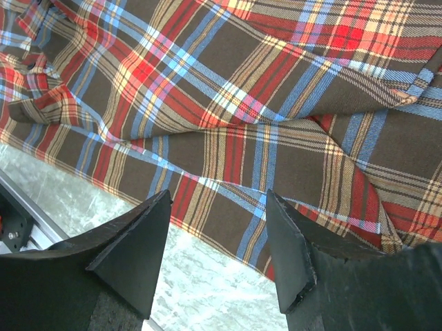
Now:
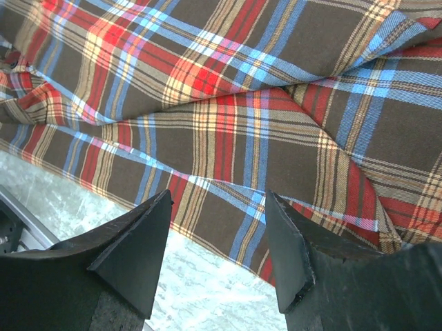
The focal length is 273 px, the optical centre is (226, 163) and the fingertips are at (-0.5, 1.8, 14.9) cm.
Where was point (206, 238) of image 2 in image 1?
[214, 237]
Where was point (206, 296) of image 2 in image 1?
[212, 294]
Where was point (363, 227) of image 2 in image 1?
[366, 229]
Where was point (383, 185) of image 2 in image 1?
[386, 190]
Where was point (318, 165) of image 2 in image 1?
[325, 170]
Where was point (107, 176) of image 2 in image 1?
[119, 175]
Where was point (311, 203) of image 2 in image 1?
[316, 205]
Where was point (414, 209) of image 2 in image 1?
[415, 214]
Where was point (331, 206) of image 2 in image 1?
[336, 209]
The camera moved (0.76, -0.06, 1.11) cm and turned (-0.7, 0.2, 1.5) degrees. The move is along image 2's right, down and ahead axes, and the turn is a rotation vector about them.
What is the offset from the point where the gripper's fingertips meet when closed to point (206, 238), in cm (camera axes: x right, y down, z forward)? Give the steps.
Match in image 1: (214, 237)
Lens distortion: small
Without the rotation = (214, 237) rotated by (0.7, -0.2, -1.5) degrees = (215, 234)
Disparity in x = 215 − 206 = 9 px, too small to triangulate
Estimated depth ≈ 25.0 cm
Right of the camera = (x − centre x) × depth / focal length = (206 − 226) × 25.0 / 273 = -1.8 cm
Down from the camera = (y − centre y) × depth / focal length = (238 − 163) × 25.0 / 273 = 6.9 cm
From the fingertips = (right, down, depth) − fingertips = (-1.8, 6.9, 25.0) − (-0.5, 1.8, 14.9) = (-1.3, 5.1, 10.1) cm
Between the fingers? no
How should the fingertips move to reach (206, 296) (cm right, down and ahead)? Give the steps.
Match in image 1: (212, 294)
Lens distortion: small
Without the rotation = (212, 294) rotated by (0.7, -0.2, -1.5) degrees = (214, 290)
Disparity in x = 214 − 206 = 8 px, too small to triangulate
Estimated depth ≈ 26.6 cm
Right of the camera = (x − centre x) × depth / focal length = (206 − 226) × 26.6 / 273 = -1.9 cm
Down from the camera = (y − centre y) × depth / focal length = (296 − 163) × 26.6 / 273 = 13.0 cm
From the fingertips = (right, down, depth) − fingertips = (-1.9, 13.0, 26.6) − (-0.5, 1.8, 14.9) = (-1.4, 11.2, 11.7) cm
Between the fingers? no
